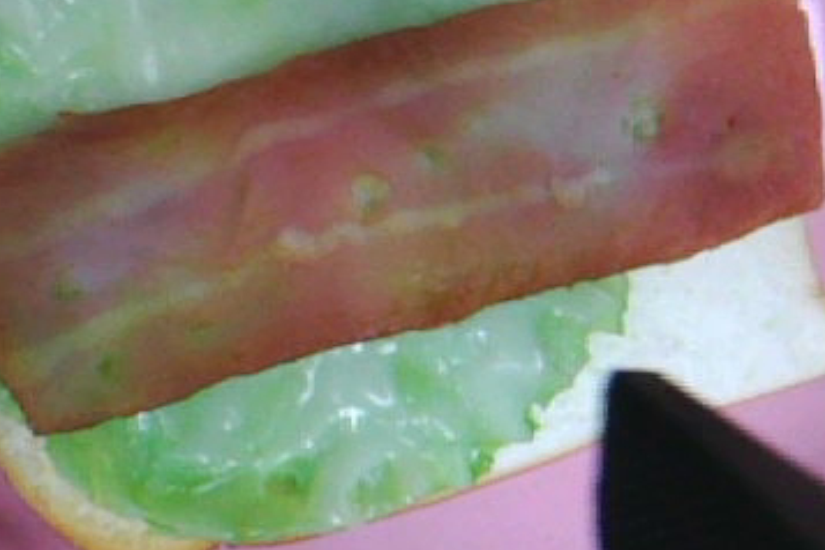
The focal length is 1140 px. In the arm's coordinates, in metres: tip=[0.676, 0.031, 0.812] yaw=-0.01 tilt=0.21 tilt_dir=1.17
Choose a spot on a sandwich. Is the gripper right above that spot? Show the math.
Sandwich: at (209, 336)
Spot straight below the gripper: (225, 332)
Error right in the image ~ -0.002 m
Error up in the image ~ -0.001 m
Image right, in the arm's axes = (cos(yaw), sin(yaw)) = (cos(-0.01), sin(-0.01)) = (1.000, -0.010)
Image up, in the arm's axes = (-sin(yaw), cos(yaw)) = (0.010, 1.000)
Move = error right * image right + error up * image up = -0.002 * (1.000, -0.010) + (-0.001) * (0.010, 1.000) = (-0.002, -0.001) m
New position = tip + move = (0.676, 0.031) + (-0.002, -0.001) = (0.674, 0.030) m
Distance to move = sqrt((-0.002)**2 + (-0.001)**2) = 0.002 m
Lined up (within 0.02 m)? 0.002 < 0.02, so yes
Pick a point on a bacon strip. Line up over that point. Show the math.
Bacon strip: at (426, 174)
Spot straight below the gripper: (225, 332)
Error right in the image ~ 0.029 m
Error up in the image ~ 0.022 m
Image right, in the arm's axes = (cos(yaw), sin(yaw)) = (cos(-0.01), sin(-0.01)) = (1.000, -0.010)
Image up, in the arm's axes = (-sin(yaw), cos(yaw)) = (0.010, 1.000)
Move = error right * image right + error up * image up = 0.029 * (1.000, -0.010) + 0.022 * (0.010, 1.000) = (0.029, 0.022) m
New position = tip + move = (0.676, 0.031) + (0.029, 0.022) = (0.705, 0.053) m
Distance to move = sqrt(0.029**2 + 0.022**2) = 0.036 m
Already lined up (within 0.02 m)? 0.036 >= 0.02, so no
